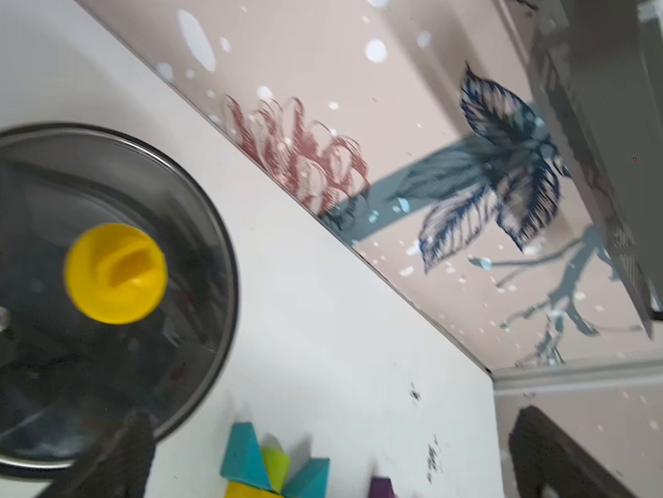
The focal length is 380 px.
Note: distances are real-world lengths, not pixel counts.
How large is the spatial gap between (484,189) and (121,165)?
45.8cm

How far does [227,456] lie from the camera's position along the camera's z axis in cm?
37.2

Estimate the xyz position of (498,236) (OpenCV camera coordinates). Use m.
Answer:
(0.263, -0.022, 0.610)

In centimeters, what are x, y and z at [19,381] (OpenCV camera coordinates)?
(-13.4, 5.2, 17.3)

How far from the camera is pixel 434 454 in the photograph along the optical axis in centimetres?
65.8

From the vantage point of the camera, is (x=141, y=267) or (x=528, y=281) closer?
(x=141, y=267)

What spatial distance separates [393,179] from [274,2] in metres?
0.265

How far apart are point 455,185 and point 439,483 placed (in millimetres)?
436

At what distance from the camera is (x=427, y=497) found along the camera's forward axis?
61.0 cm

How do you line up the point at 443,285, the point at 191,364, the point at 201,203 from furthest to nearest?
the point at 443,285 → the point at 201,203 → the point at 191,364

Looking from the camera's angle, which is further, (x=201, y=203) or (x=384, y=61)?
(x=384, y=61)

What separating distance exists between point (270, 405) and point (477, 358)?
65.3 centimetres

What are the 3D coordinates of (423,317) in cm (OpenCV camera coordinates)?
(18.7, 12.5, 80.3)

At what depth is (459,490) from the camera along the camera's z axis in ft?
2.254

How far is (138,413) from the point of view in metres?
0.096

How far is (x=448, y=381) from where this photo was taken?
763mm

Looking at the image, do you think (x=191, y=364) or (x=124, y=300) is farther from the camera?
(x=191, y=364)

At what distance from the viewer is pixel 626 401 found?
80.3 centimetres

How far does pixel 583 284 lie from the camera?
0.669 m

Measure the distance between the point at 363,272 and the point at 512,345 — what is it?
0.443 meters

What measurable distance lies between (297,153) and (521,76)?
28.4cm

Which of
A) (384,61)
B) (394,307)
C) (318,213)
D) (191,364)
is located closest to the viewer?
(191,364)

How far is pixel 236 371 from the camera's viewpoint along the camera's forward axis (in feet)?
1.334
